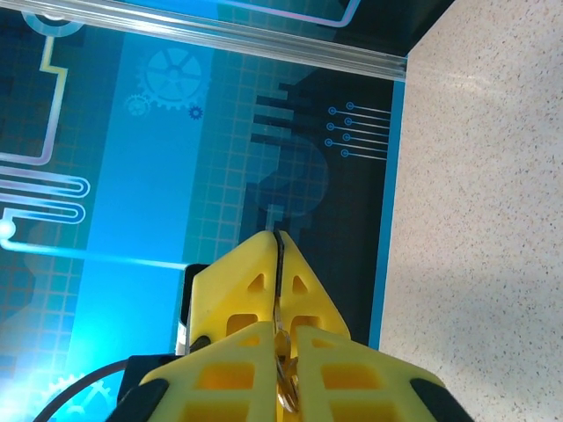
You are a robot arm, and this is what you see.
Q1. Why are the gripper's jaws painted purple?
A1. The gripper's jaws are yellow, not purple.

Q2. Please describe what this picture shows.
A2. A yellow gripper with dark parts is positioned over a blue surface printed with gears and circuit-like lines, beside a pale speckled surface.

Q3. Between the point seen at (279, 255) and the surface at (502, 317), what's the distance? (Unit: meters)
A3. roughly 0.36 m

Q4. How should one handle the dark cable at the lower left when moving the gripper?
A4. Keep it slack and avoid snagging it.

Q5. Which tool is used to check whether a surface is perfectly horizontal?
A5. A spirit level.

